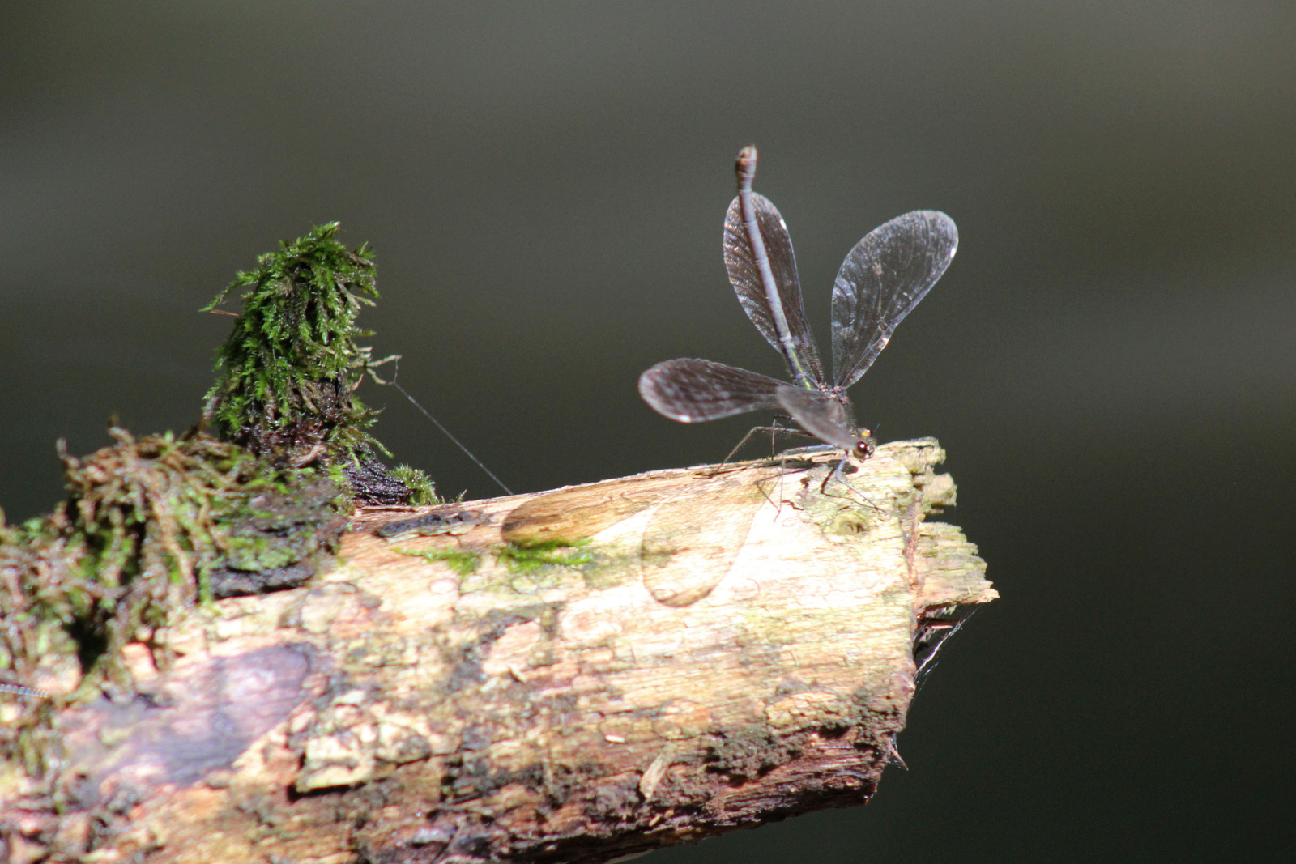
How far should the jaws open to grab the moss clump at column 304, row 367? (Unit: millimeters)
Looks like 27 mm.
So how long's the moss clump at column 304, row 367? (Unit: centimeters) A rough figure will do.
My estimate is 4 cm.
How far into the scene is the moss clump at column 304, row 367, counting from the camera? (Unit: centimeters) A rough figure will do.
14 cm or so.
